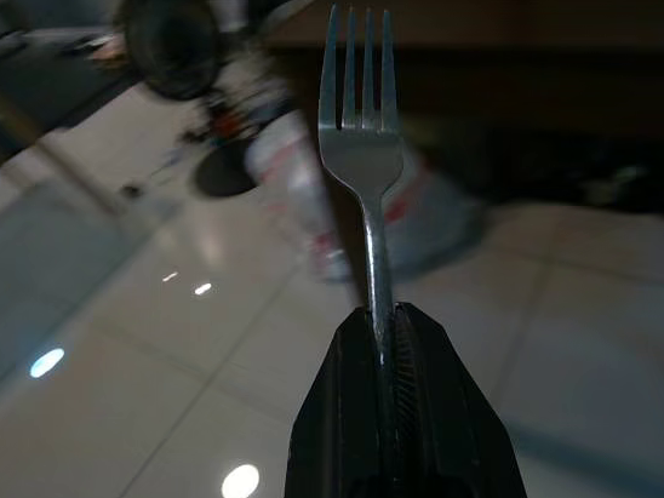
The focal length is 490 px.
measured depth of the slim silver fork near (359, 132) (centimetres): 13.5
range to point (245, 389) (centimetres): 105.1
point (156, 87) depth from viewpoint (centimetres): 138.6
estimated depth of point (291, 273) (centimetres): 126.4
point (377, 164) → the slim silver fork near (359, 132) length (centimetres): 1.1
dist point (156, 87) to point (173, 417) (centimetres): 90.4
